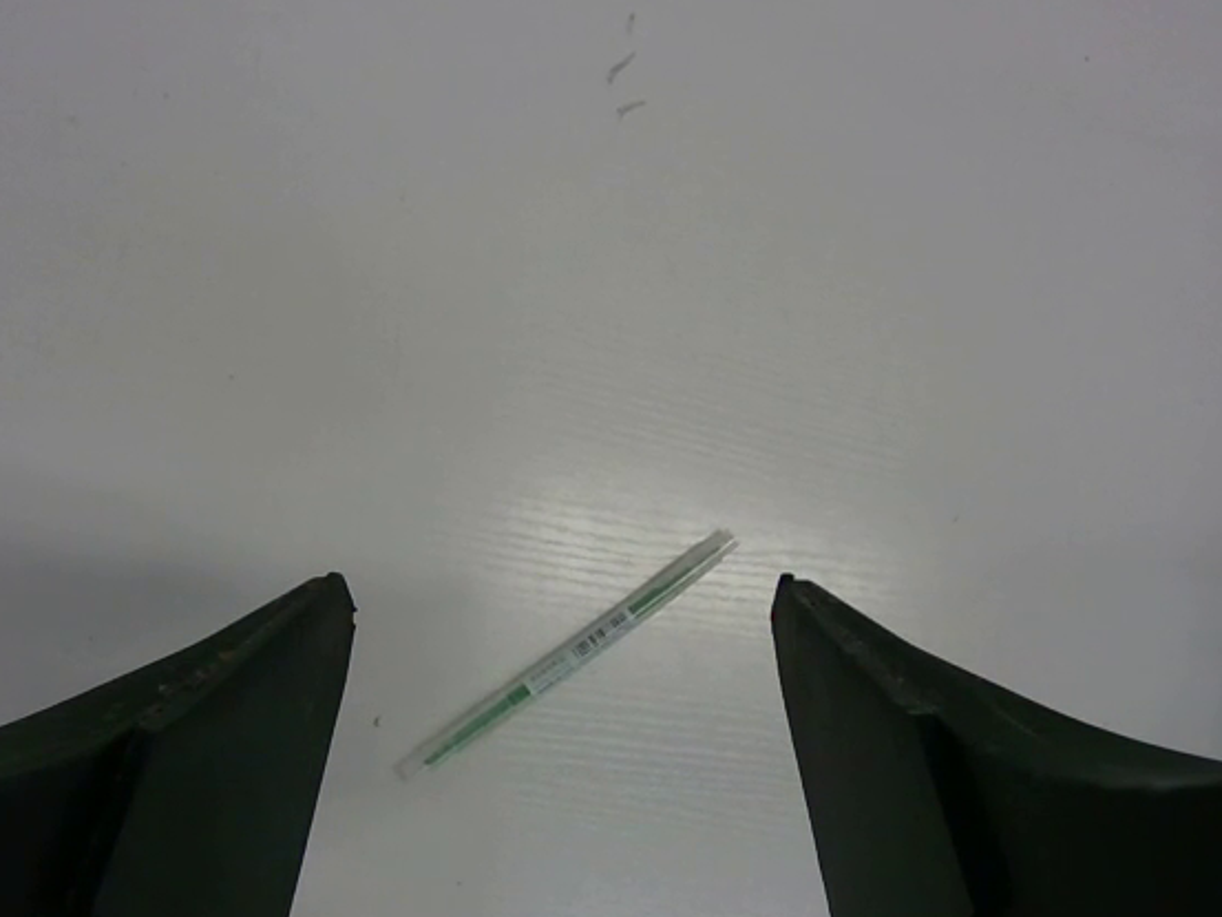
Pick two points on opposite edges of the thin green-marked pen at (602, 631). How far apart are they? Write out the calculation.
True size: about 15.4 cm
Edges: (403, 776), (733, 538)
Apparent size = sqrt((733 - 403)^2 + (776 - 538)^2) = 407 px
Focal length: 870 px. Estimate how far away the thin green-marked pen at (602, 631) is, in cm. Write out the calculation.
Distance from the camera = focal length * true size / apparent size = 870 * 15.4 / 407 = 32.9 cm
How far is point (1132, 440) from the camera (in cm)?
40.1
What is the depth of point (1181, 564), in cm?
40.2
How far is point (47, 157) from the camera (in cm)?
29.8
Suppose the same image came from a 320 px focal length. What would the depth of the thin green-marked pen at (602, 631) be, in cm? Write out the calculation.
Distance from the camera = focal length * true size / apparent size = 320 * 15.4 / 407 = 12.1 cm
